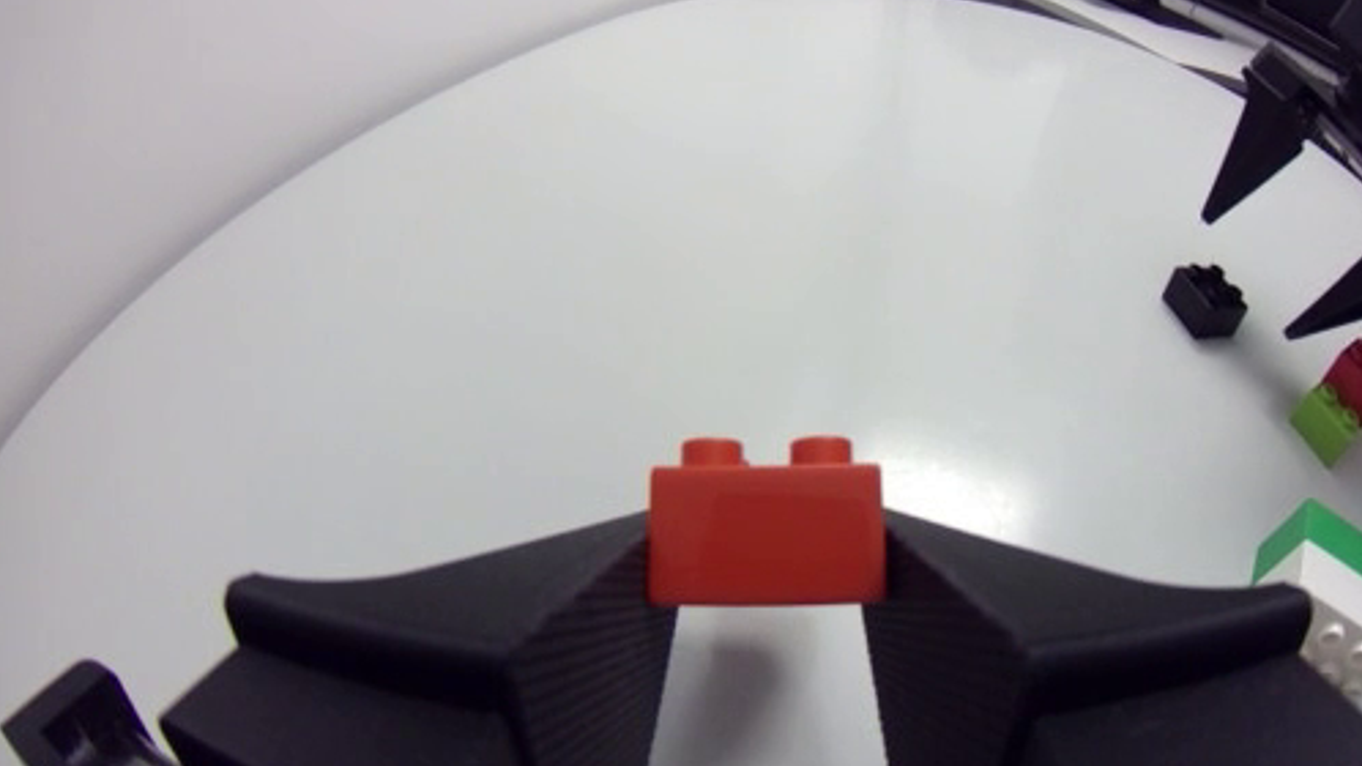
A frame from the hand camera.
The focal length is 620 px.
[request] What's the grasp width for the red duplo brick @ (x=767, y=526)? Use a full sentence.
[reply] The estimated width of the red duplo brick @ (x=767, y=526) is 2.0 centimeters.
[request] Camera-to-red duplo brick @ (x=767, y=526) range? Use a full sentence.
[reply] From where the picture was taken, the red duplo brick @ (x=767, y=526) is about 8.6 centimeters away.
